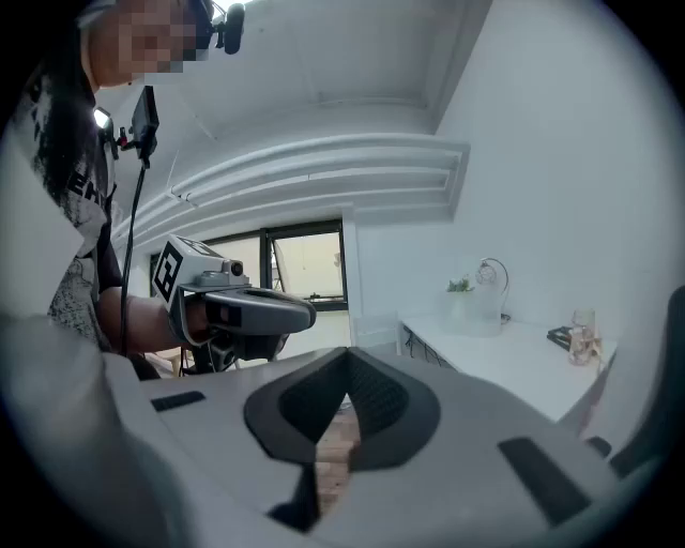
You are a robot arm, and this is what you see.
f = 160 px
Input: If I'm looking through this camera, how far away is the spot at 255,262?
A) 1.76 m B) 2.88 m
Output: A
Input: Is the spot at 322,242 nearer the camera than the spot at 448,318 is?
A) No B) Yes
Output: A
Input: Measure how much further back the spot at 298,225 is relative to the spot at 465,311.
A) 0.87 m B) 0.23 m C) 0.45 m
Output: A
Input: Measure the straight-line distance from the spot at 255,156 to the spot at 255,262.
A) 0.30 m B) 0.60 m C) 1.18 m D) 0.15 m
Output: C
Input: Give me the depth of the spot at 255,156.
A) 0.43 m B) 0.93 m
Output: B
